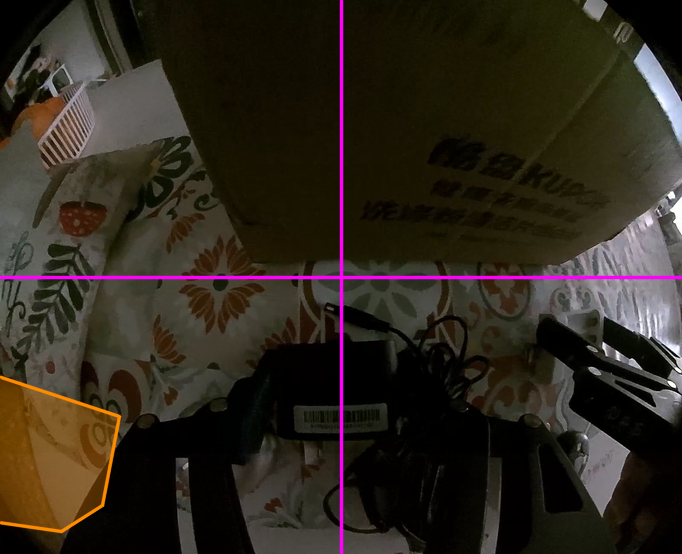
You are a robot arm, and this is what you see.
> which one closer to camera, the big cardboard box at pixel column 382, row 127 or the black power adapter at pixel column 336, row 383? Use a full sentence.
Checking the big cardboard box at pixel column 382, row 127 against the black power adapter at pixel column 336, row 383, the one with less depth is the big cardboard box.
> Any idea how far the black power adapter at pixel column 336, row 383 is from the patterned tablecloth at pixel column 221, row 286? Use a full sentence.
distance from the black power adapter at pixel column 336, row 383 to the patterned tablecloth at pixel column 221, row 286 is roughly 8.9 cm
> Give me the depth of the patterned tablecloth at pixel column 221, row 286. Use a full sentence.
The patterned tablecloth at pixel column 221, row 286 has a depth from the camera of 14.0 cm.
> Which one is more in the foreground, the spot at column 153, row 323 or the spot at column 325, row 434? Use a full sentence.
Between the spot at column 153, row 323 and the spot at column 325, row 434, the one more in the foreground is the spot at column 325, row 434.
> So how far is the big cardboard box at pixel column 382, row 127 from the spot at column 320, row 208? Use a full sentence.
The vector from the big cardboard box at pixel column 382, row 127 to the spot at column 320, row 208 has a length of 4.1 cm.
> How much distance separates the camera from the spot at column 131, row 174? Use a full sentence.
Measured from the camera, the spot at column 131, row 174 is 12.9 cm away.
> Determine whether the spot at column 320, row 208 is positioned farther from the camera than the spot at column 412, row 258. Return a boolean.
False
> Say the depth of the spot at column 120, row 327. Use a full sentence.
Relative to the camera, the spot at column 120, row 327 sits at a depth of 12.7 cm.
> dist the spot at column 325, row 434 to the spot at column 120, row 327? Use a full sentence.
The actual distance between the spot at column 325, row 434 and the spot at column 120, row 327 is close to 14.6 cm.
